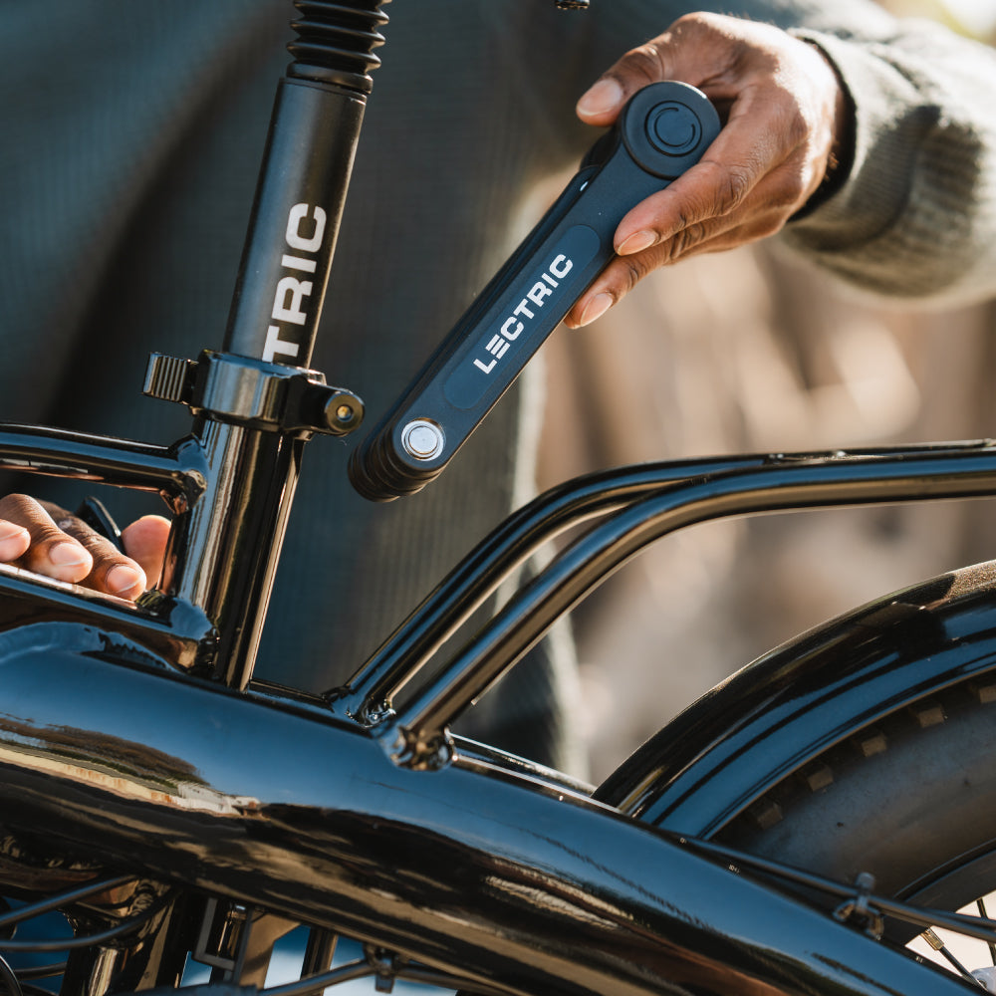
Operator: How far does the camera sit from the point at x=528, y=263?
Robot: Its depth is about 63.1cm.
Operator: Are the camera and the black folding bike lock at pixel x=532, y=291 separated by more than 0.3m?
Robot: Yes
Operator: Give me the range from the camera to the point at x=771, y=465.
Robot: The depth is 59.2cm.
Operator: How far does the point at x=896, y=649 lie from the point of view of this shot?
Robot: The depth is 62.9cm.
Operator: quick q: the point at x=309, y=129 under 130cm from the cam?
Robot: Yes
